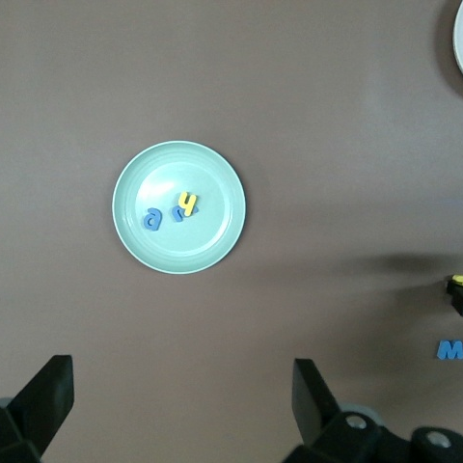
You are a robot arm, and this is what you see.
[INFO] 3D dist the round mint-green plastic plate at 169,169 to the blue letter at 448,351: 0.54 m
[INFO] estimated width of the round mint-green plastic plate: 0.20 m
